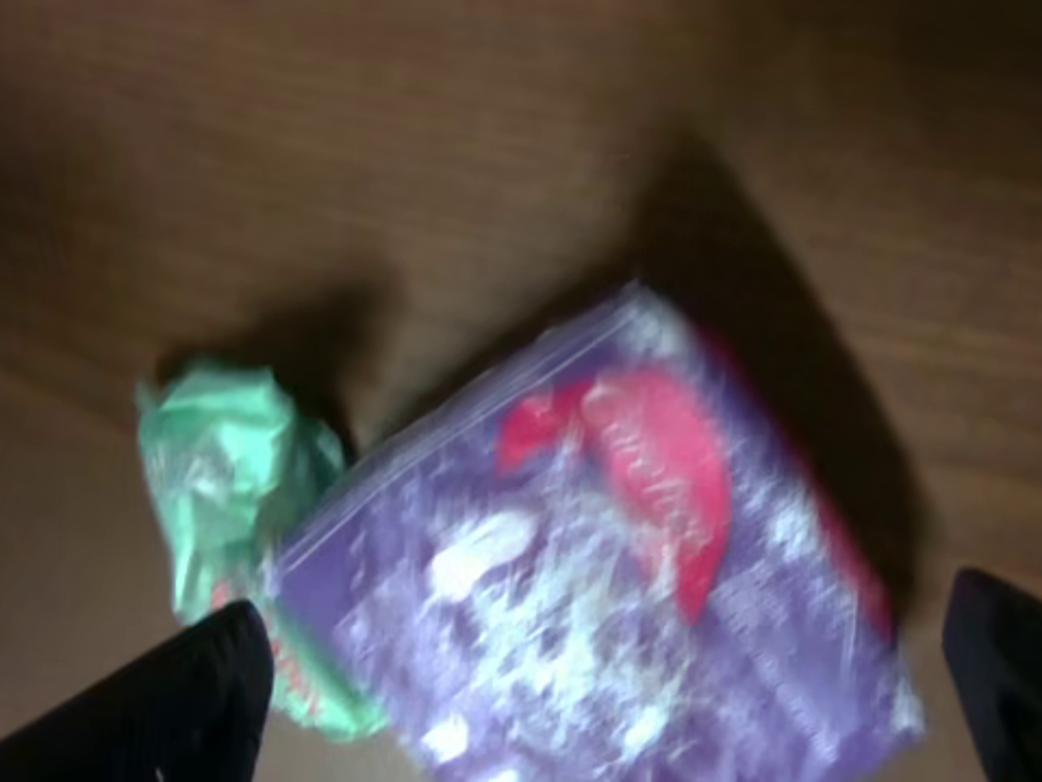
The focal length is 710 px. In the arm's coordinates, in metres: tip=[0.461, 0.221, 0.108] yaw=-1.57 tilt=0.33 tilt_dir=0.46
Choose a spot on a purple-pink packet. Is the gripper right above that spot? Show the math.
Purple-pink packet: pixel (576, 576)
Going straight down, the gripper lands at: (624, 523)
Gap right in the image ≈ -0.010 m
Gap up in the image ≈ -0.012 m
Image right, in the arm's axes = (cos(yaw), sin(yaw)) = (cos(-1.57), sin(-1.57)) = (0.001, -1.000)
Image up, in the arm's axes = (-sin(yaw), cos(yaw)) = (1.000, 0.001)
Move = gap right × image right + gap up × image up = -0.010 × (0.001, -1.000) + (-0.012) × (1.000, 0.001) = (-0.012, 0.010) m
New position = tip + move = (0.461, 0.221) + (-0.012, 0.010) = (0.449, 0.231) m
Distance to move = √((-0.012)² + 0.010²) = 0.016 m
Lined up (within 0.02 m)? 0.016 < 0.02, so yes
